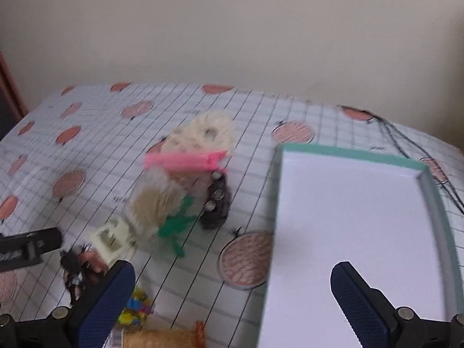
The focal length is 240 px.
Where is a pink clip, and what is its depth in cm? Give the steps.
Pixel: (172, 162)
Opposite edges: (144, 163), (219, 161)
Span in pixels = √((219 − 144)² + (163 − 161)²) = 75 px
Real span ≈ 9.5 cm
Depth = focal length × real span / span in pixels = 240 × 9.5 / 75 = 30.4 cm
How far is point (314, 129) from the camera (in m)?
0.36
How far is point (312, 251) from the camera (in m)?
0.23
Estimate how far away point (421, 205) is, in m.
0.25
